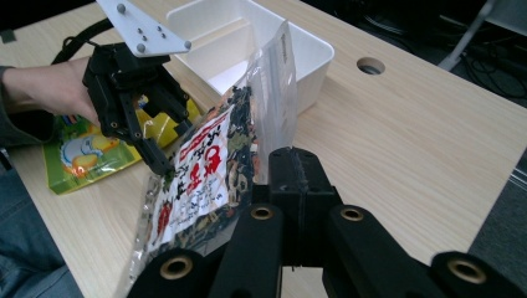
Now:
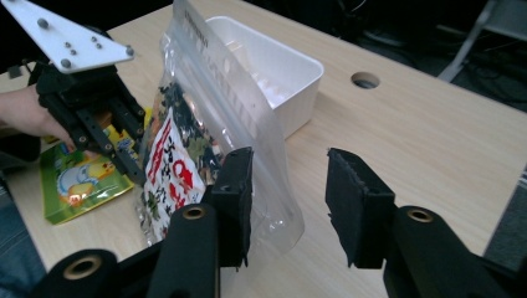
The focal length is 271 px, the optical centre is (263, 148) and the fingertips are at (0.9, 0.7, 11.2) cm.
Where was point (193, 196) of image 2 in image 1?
[210, 180]
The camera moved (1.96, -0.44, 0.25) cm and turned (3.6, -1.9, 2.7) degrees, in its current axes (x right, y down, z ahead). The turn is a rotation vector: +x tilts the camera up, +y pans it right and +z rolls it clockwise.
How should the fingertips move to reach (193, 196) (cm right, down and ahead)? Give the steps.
In image 1: (210, 180)
Lens distortion: small
With the camera's turn undone = (210, 180) rotated by (-3.6, 1.9, -2.7) degrees = (221, 199)
Shift in x = 221 - 193 = 28 px
Pixels from centre = 221 - 263 = -42 px
Depth = (focal length * move right - pixels from centre * move ahead) / shift = (271 * 1.96 - (-42) * 0.25) / 28 = (531.16 - (-10.5)) / 28 = 541.66 / 28 = 19.3 cm
Right of the camera = (x - centre x) * depth / focal length = (193 - 263) * 19.3 / 271 = -5.0 cm
Down from the camera = (y - centre y) * depth / focal length = (196 - 148) * 19.3 / 271 = 3.4 cm
From the fingertips = (right, down, depth) - fingertips = (-5.0, 3.4, 19.3) - (0.9, 0.7, 11.2) = (-5.9, 2.7, 8.1) cm
Between the fingers? no
